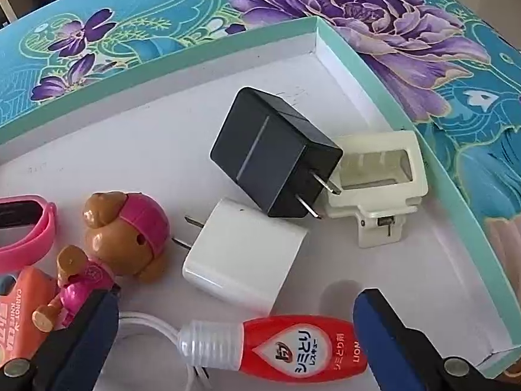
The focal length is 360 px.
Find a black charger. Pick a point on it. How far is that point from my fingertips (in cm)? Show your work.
Where the fingertips would meet: at (236, 298), depth: about 12.9 cm
Black charger: at (269, 147), depth: about 15.2 cm
Forward = object depth - fingertip depth = 15.2 - 12.9 = 2.3 cm
Right of the fingertips: about 1.4 cm
Down from the fingertips: about -5.8 cm
Distance = sqrt(forward^2 + right^2 + down^2) = sqrt(2.3^2 + 1.4^2 + (-5.8)^2) = 6.4 cm
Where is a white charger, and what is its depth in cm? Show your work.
Location: (239, 260)
Edge pixels: (198, 234), (287, 274)
Apparent span = sqrt((287 - 198)^2 + (274 - 234)^2) = 98 px
Real span: about 4.1 cm
Depth = focal length * real span / apparent span = 360 * 4.1 / 98 = 15.1 cm
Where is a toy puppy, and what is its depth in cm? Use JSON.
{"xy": [127, 228], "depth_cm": 15.0}
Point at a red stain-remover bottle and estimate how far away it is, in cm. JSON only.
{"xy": [282, 348], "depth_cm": 12.6}
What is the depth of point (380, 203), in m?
0.155
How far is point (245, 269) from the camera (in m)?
0.145
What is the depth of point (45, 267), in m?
0.186
